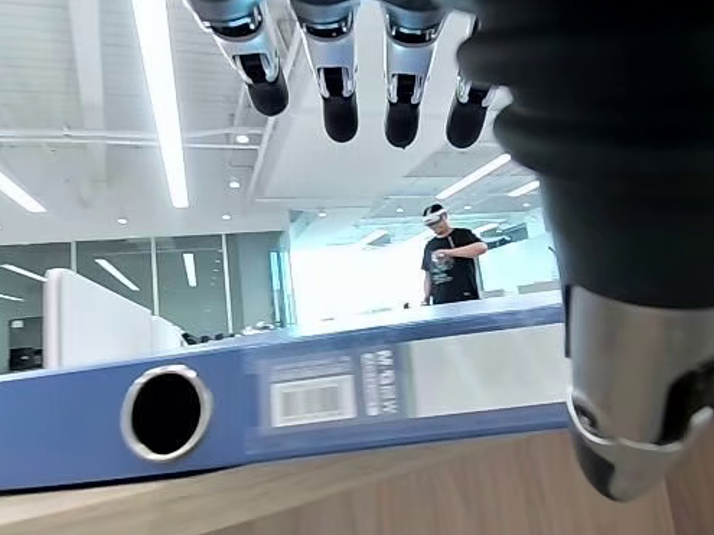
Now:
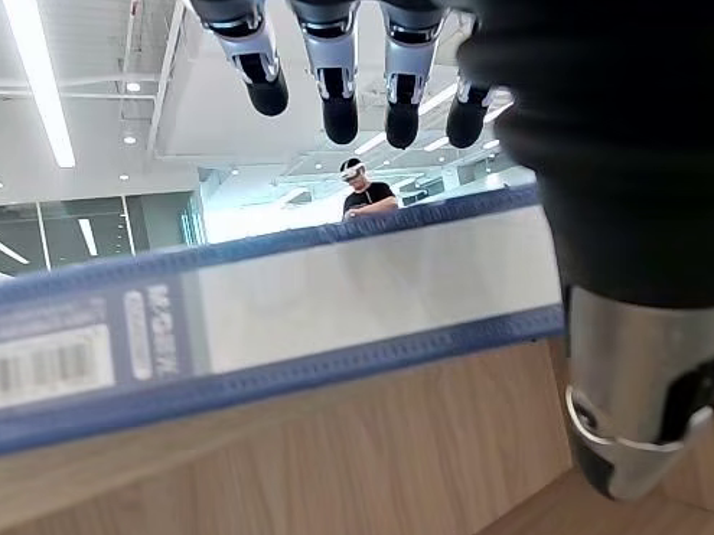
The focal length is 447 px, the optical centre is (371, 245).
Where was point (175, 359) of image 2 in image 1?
[394, 404]
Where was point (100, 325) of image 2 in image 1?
[346, 375]
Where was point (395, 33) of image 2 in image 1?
on the gripper
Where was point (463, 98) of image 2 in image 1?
on the gripper
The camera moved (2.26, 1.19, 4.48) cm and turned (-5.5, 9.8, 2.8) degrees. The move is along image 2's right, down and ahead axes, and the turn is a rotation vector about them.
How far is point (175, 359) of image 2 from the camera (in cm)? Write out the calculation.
In image 1: (394, 404)
Lens distortion: small
With the camera's turn undone = (394, 404) rotated by (5.5, -9.8, -2.8) degrees = (324, 358)
Shift in x = 324 - 175 = 149 px
Pixels from centre = 324 - 371 = -47 px
Depth = (focal length * move right - pixels from centre * move ahead) / shift = (447 * 2.26 - (-47) * 4.48) / 149 = (1010.22 - (-210.56)) / 149 = 1220.78 / 149 = 8.2 cm
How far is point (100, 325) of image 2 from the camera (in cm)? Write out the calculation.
In image 1: (346, 375)
Lens distortion: small
With the camera's turn undone = (346, 375) rotated by (5.5, -9.8, -2.8) degrees = (275, 335)
Shift in x = 275 - 100 = 175 px
Pixels from centre = 275 - 371 = -96 px
Depth = (focal length * move right - pixels from centre * move ahead) / shift = (447 * 2.26 - (-96) * 4.48) / 175 = (1010.22 - (-430.08)) / 175 = 1440.3 / 175 = 8.2 cm
